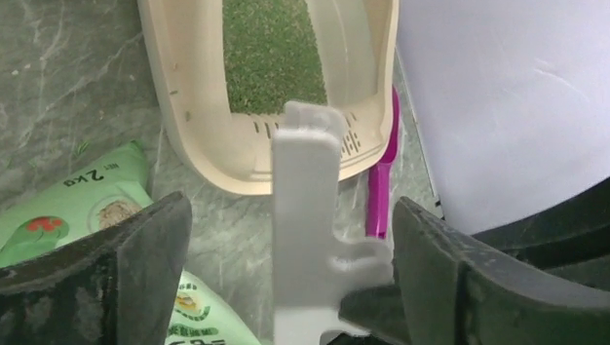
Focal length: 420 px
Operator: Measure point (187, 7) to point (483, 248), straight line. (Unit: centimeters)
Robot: 29.7
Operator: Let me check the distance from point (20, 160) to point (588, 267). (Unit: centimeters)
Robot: 37.7
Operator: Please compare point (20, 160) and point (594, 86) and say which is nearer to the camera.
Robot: point (20, 160)
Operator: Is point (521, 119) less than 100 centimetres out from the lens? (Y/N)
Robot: Y.
